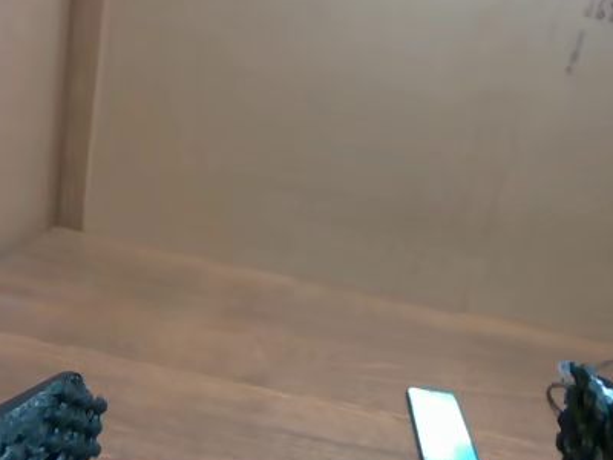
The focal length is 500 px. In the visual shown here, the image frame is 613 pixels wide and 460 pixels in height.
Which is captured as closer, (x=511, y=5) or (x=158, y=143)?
(x=511, y=5)

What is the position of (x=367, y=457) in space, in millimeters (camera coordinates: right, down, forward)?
(75, 279, 611)

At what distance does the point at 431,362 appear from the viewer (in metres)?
0.834

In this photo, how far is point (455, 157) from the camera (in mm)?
951

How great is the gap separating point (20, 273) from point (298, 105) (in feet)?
1.849

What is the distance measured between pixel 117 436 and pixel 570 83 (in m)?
0.921

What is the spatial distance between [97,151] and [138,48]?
22.0cm

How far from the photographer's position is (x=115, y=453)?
1.815ft

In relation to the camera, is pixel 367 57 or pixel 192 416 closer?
pixel 192 416

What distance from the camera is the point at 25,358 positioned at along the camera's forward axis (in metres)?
0.665

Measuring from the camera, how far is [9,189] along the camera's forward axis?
89.7 centimetres

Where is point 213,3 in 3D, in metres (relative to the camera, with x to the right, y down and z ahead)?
(-0.167, -0.411, 0.904)

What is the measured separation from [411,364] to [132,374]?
1.417 feet

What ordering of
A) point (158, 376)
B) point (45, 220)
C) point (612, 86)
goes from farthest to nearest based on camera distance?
point (45, 220) > point (612, 86) > point (158, 376)

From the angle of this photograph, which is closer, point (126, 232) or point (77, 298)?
point (77, 298)

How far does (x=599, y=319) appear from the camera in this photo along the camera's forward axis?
102.5 cm

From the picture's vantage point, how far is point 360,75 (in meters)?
0.919

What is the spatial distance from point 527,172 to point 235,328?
24.62 inches

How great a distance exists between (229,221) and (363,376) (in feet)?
1.419

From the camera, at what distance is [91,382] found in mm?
647

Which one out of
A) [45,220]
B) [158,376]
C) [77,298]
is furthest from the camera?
[45,220]

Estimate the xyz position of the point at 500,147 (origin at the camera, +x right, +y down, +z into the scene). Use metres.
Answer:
(0.375, -0.158, 0.939)

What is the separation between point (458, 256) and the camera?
1013 millimetres
